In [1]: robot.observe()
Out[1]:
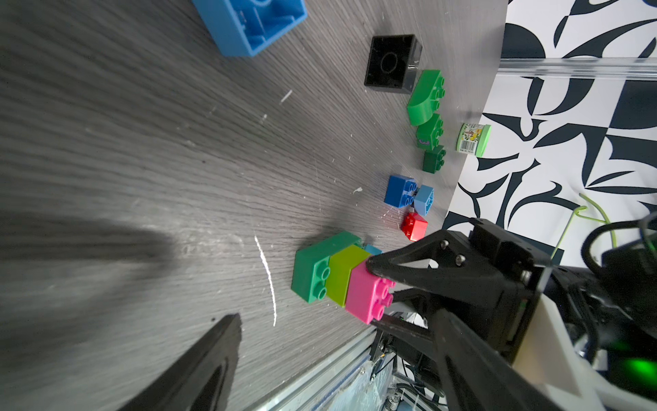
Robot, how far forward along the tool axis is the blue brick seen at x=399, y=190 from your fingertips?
17.2cm.
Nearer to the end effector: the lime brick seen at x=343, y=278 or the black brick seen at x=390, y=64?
The lime brick.
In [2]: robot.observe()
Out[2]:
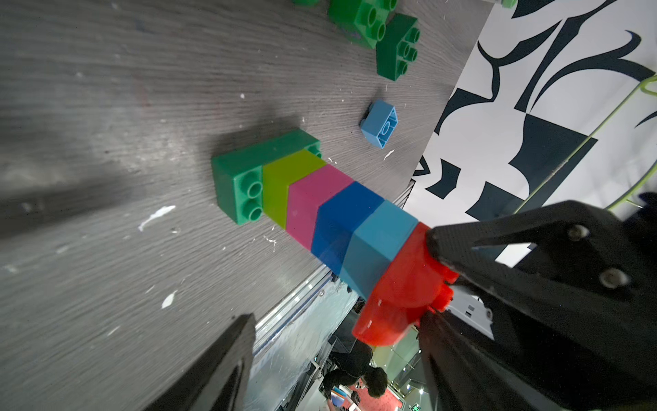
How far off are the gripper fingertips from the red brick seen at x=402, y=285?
3.3cm.
